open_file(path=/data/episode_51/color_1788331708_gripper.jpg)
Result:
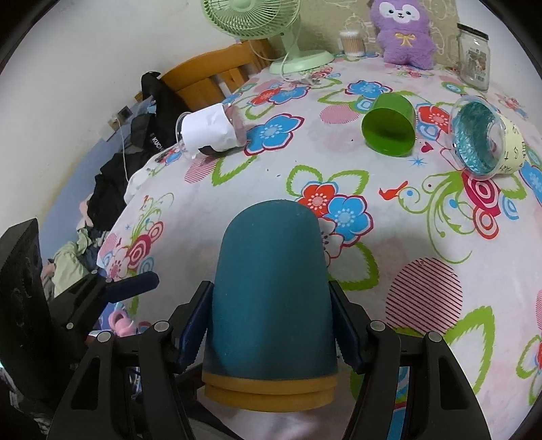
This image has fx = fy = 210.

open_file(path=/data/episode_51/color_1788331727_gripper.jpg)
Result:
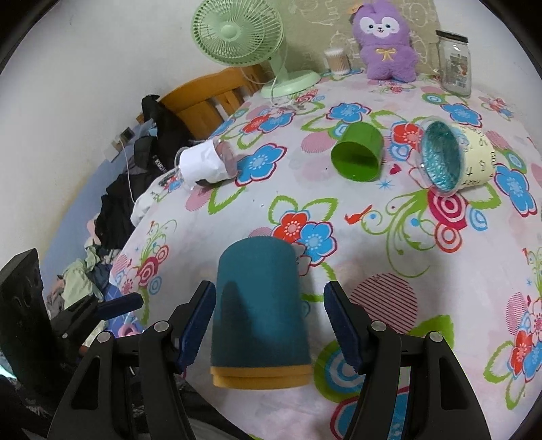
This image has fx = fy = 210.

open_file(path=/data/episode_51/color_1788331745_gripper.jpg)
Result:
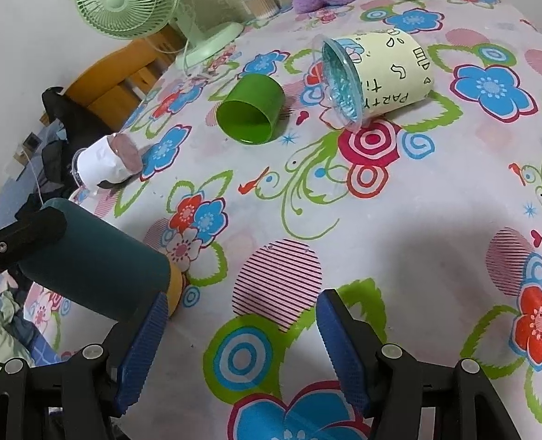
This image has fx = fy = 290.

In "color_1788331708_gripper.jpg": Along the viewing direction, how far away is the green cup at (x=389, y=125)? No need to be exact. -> roughly 17 cm
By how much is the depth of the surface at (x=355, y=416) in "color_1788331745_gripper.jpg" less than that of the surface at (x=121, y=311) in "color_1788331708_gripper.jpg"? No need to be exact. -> 48 cm
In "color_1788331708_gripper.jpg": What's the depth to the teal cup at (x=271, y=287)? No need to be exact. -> roughly 8 cm
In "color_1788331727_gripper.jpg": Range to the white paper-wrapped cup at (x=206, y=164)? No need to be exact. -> roughly 26 cm
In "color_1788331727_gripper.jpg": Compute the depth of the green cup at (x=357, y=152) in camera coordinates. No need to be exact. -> roughly 21 cm
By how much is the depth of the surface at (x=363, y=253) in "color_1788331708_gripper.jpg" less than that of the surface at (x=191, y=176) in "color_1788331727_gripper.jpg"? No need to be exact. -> 14 cm
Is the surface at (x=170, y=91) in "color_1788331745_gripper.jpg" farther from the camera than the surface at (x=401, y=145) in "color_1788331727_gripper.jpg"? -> yes
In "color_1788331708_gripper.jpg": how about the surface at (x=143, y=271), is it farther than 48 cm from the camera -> no
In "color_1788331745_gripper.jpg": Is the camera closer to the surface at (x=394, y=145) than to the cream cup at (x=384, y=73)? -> no
